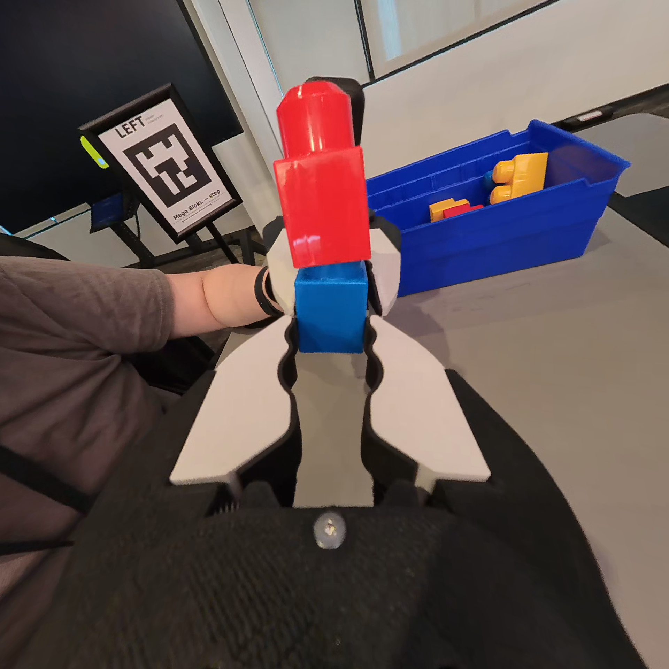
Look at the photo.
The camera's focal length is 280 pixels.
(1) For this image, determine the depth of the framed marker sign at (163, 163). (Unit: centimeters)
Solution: roughly 75.6 centimeters
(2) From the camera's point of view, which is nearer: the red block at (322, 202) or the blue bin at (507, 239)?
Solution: the red block
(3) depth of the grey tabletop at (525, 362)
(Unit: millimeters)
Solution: roughly 270 millimeters
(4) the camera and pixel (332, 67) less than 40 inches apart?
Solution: no
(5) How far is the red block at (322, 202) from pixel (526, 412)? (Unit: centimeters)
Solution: roughly 24.6 centimeters
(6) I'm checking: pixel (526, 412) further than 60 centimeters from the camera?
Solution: no
